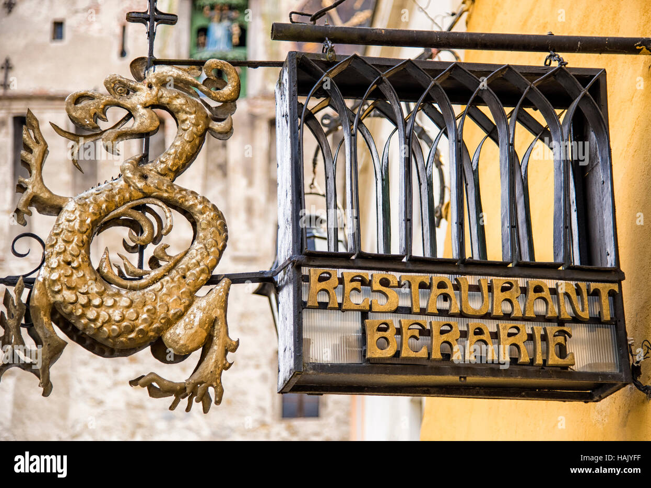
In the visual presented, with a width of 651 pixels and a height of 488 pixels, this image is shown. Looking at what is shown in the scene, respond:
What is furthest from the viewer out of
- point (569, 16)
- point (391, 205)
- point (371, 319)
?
point (391, 205)

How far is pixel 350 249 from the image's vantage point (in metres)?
7.32

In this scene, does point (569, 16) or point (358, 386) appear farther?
point (569, 16)

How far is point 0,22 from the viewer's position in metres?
35.2

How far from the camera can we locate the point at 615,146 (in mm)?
8772

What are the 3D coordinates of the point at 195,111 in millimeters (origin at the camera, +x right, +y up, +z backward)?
(-508, 516, -8258)

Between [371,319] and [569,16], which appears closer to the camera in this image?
[371,319]

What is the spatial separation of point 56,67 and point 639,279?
1079 inches

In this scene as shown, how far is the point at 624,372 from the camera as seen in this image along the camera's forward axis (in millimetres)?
7370

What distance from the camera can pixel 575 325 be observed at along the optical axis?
24.6 feet

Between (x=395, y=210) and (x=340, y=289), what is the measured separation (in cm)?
1099

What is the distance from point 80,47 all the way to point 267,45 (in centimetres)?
326

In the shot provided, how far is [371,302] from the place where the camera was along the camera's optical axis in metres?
7.18

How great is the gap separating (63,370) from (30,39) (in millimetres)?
6021

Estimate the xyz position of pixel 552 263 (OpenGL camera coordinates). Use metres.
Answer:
(0.80, -0.07, -7.47)

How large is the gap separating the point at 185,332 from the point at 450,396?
100 centimetres

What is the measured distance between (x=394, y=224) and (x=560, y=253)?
9.92 metres

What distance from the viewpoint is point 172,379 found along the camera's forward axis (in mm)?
29252

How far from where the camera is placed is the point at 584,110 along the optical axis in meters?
8.02

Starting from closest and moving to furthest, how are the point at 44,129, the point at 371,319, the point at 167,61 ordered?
the point at 371,319 → the point at 167,61 → the point at 44,129

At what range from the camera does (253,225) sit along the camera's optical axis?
33532 mm

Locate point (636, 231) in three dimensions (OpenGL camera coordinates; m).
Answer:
(1.21, 0.05, -8.26)
